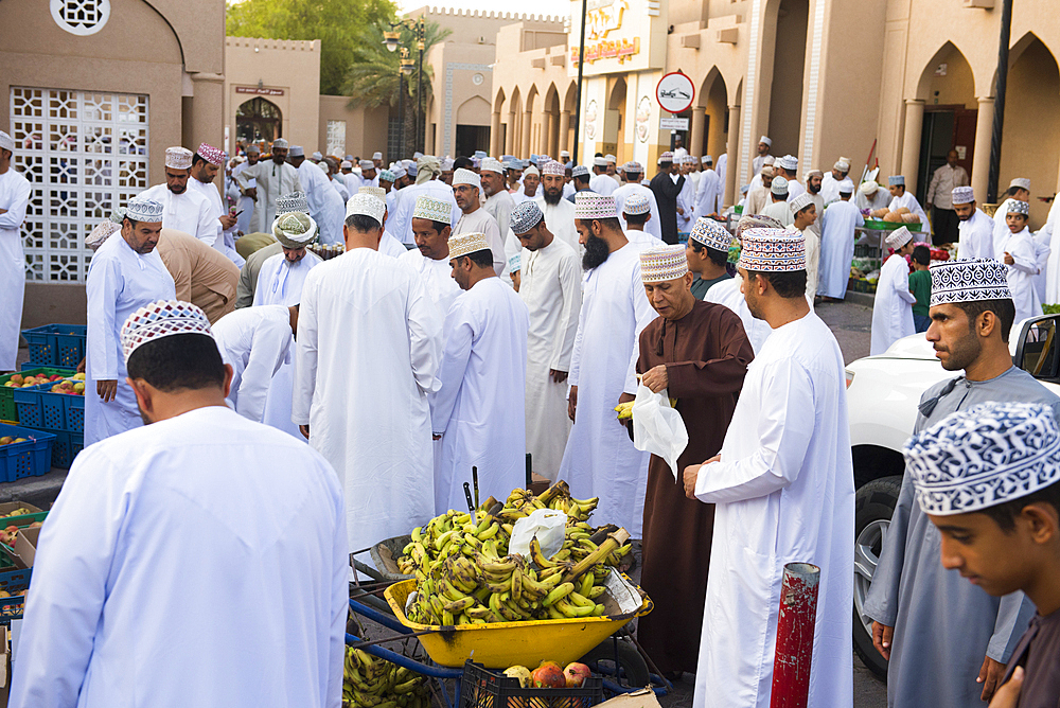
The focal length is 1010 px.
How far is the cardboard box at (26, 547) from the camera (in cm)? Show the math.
Edge pixels: (32, 527), (24, 567)
Real size ≈ 18.0 cm
Size in pixels = sqrt((32 - 24)^2 + (567 - 527)^2) = 41 px
Distance = focal length * real size / size in pixels = 1010 * 18.0 / 41 = 443.4 cm
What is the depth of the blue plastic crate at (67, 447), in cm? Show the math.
Edge pixels: (64, 430), (64, 468)
Real size ≈ 27.4 cm
Size in pixels = 468 - 430 = 38 px
Distance = focal length * real size / size in pixels = 1010 * 27.4 / 38 = 728.3 cm
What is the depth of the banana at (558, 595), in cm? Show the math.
Edge pixels: (541, 603), (573, 584)
Real size ≈ 13.4 cm
Size in pixels = sqrt((573 - 541)^2 + (603 - 584)^2) = 37 px
Distance = focal length * real size / size in pixels = 1010 * 13.4 / 37 = 365.8 cm
